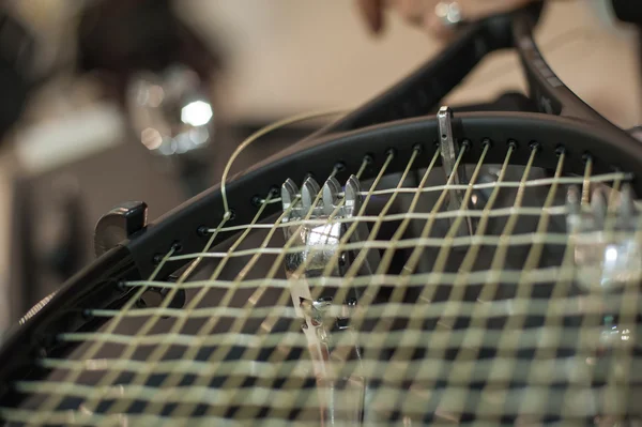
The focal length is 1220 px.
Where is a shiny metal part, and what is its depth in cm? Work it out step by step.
Pixel: (449, 168)
Opposite edges: (442, 107), (464, 234)
Size in pixels = √((464 − 442)² + (234 − 107)²) = 129 px
True size ≈ 5.5 cm
Distance from the camera = focal length × true size / size in pixels = 1220 × 5.5 / 129 = 52.0 cm
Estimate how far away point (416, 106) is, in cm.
59.6
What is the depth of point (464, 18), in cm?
65.1
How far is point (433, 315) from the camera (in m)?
0.498
